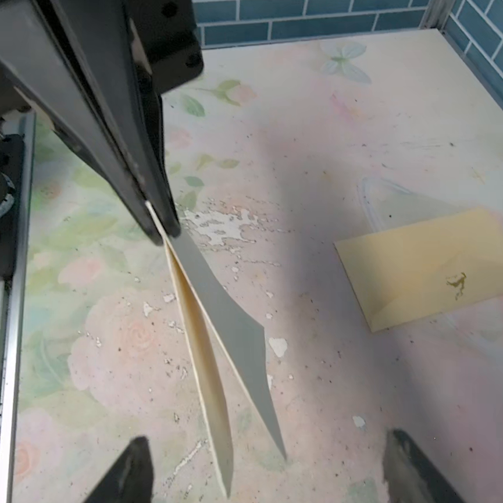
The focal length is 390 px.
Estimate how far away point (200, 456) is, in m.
0.351
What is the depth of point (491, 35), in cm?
68.8
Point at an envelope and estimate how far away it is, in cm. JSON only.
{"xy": [430, 267], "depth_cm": 47.3}
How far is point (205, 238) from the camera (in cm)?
46.8
